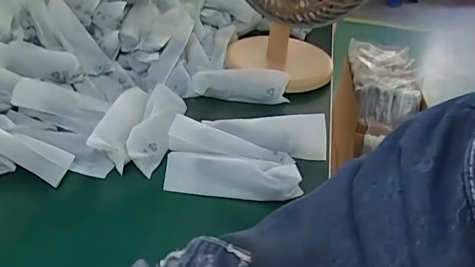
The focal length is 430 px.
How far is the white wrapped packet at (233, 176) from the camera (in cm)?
49.0
